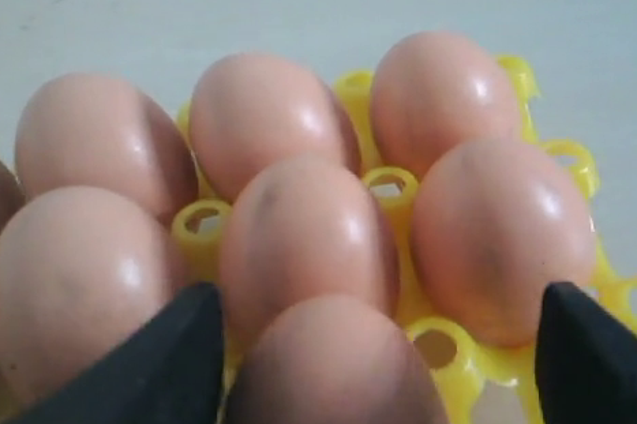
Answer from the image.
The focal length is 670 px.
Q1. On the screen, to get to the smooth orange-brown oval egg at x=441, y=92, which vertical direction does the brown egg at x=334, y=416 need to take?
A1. Up

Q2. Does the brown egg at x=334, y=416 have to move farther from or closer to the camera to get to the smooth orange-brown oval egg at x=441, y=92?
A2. Farther

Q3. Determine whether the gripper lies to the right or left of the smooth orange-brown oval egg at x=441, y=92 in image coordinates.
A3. Left

